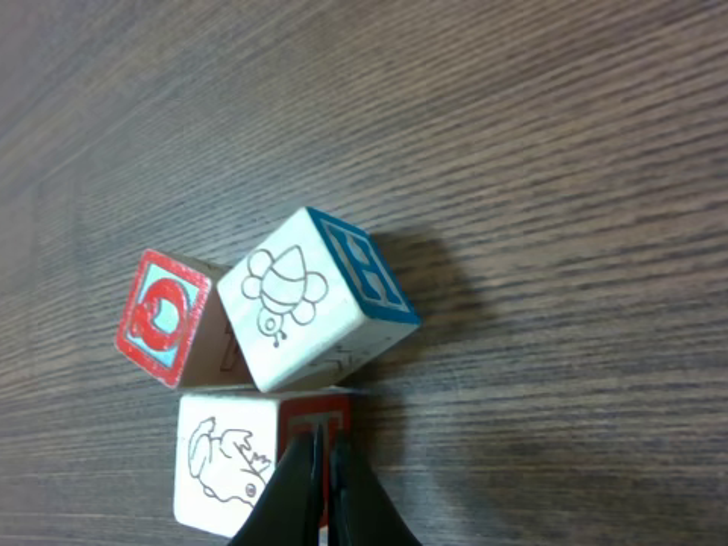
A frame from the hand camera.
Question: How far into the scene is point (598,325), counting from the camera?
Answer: around 10.3 centimetres

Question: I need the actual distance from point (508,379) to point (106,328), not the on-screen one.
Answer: around 15.0 centimetres

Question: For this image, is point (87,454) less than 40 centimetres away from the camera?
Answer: yes

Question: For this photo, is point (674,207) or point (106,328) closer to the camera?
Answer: point (674,207)

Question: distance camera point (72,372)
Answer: around 19.0 centimetres

